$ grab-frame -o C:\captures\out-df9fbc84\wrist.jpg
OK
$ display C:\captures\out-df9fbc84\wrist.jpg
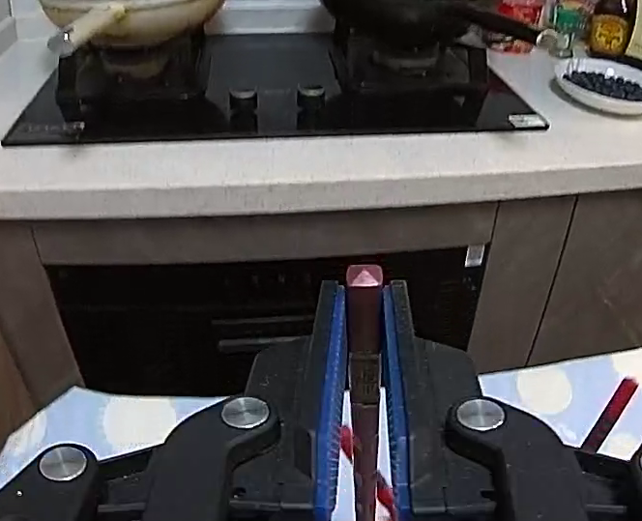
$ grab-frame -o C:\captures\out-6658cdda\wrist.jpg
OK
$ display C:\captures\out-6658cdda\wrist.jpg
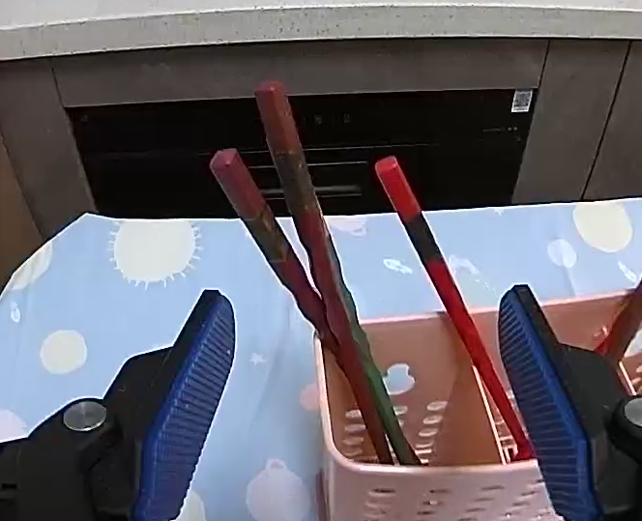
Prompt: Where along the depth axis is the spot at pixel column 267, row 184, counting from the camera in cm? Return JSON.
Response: {"answer_cm": 77.8}

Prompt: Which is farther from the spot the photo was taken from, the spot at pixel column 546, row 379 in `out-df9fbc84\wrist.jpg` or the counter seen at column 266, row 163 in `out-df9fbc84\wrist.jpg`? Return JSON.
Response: {"answer": "counter seen at column 266, row 163 in `out-df9fbc84\\wrist.jpg`"}

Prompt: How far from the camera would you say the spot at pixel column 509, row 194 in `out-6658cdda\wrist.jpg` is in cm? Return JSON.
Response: {"answer_cm": 82.6}

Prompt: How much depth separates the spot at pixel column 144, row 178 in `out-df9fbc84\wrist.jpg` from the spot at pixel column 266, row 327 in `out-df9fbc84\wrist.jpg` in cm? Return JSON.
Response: {"answer_cm": 16.3}

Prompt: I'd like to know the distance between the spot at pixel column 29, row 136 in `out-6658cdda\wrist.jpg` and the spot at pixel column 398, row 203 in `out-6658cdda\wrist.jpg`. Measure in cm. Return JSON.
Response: {"answer_cm": 65.2}

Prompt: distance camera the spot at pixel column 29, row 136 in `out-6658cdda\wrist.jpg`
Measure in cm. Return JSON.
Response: {"answer_cm": 68.6}

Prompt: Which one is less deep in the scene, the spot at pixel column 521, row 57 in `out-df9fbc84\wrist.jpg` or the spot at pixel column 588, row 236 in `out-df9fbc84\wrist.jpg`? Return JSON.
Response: {"answer": "spot at pixel column 588, row 236 in `out-df9fbc84\\wrist.jpg`"}

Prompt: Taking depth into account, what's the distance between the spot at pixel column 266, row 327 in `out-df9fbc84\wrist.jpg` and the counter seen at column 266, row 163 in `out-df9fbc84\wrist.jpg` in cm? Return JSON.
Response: {"answer_cm": 24.4}

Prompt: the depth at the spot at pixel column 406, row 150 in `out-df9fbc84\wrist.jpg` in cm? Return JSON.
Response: {"answer_cm": 73.4}

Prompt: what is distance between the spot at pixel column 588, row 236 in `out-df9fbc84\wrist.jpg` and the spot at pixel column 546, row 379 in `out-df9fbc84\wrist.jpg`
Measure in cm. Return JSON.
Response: {"answer_cm": 37.4}

